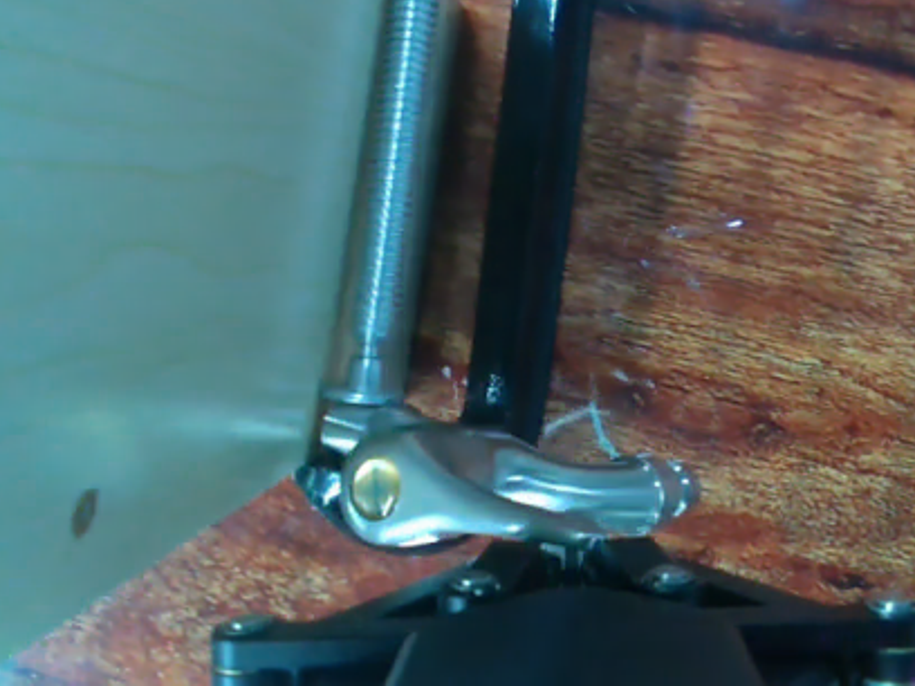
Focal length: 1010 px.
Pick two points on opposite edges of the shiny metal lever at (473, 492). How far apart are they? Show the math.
Physical size ≈ 8.6 cm
Opposite edges: (341, 467), (656, 528)
Size in the image = √((656 - 341)² + (528 - 467)²) = 321 px
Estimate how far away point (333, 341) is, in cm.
30.2
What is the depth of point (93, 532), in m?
0.18
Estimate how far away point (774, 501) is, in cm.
42.2
